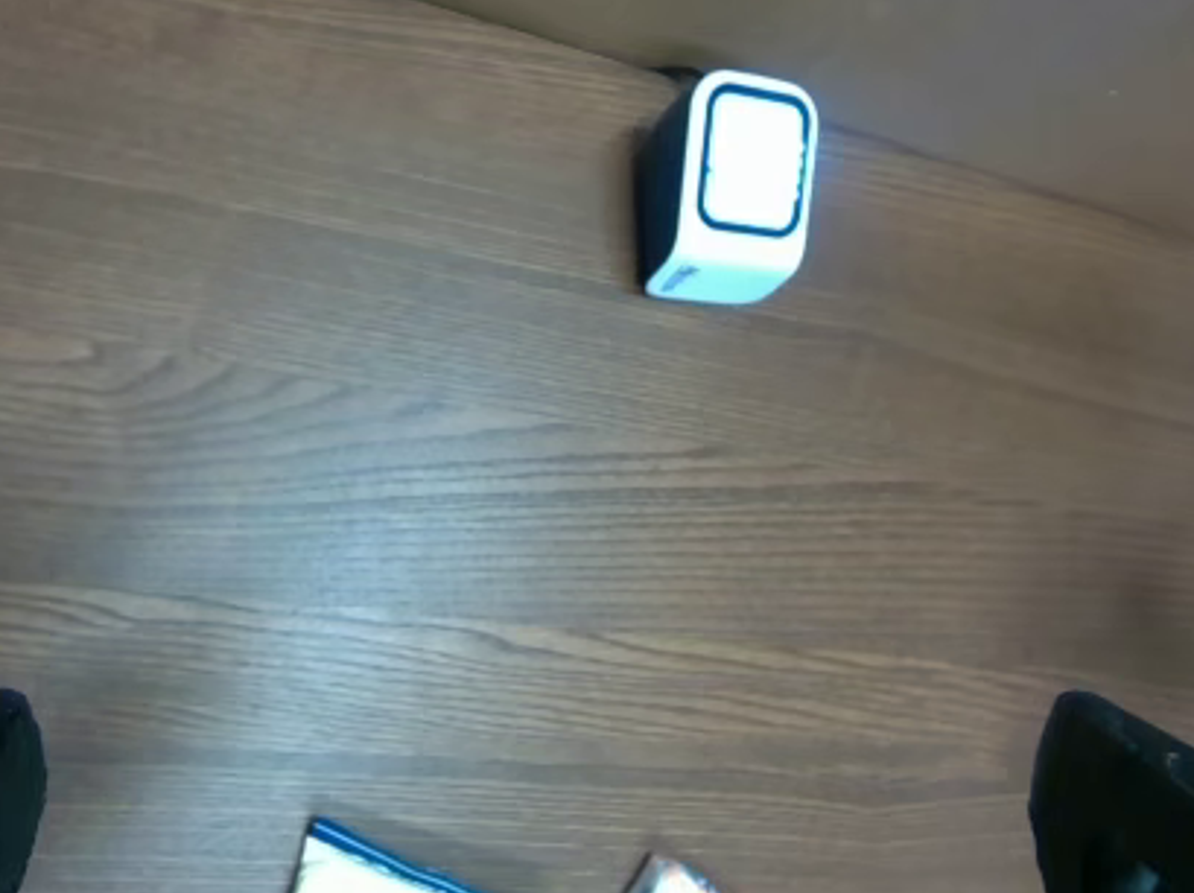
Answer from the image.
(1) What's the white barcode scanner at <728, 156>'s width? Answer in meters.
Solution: Approximately 0.106 m.
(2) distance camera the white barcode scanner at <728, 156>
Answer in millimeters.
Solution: Approximately 554 mm.
